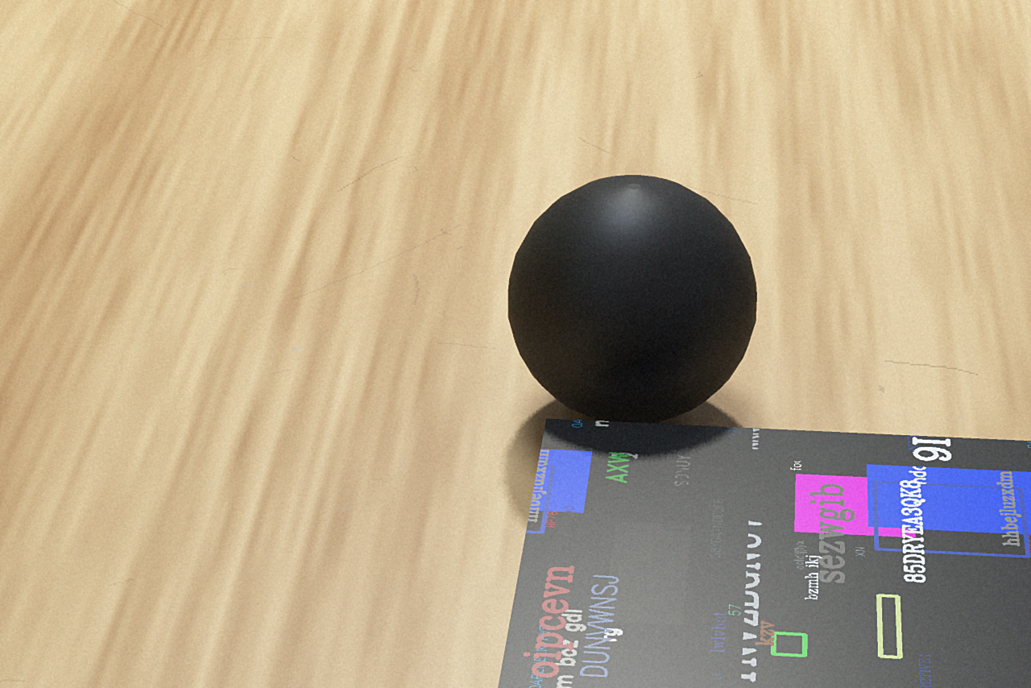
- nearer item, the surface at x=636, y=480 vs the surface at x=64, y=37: the surface at x=636, y=480
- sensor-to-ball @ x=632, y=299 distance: 453 millimeters
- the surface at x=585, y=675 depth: 392 millimeters
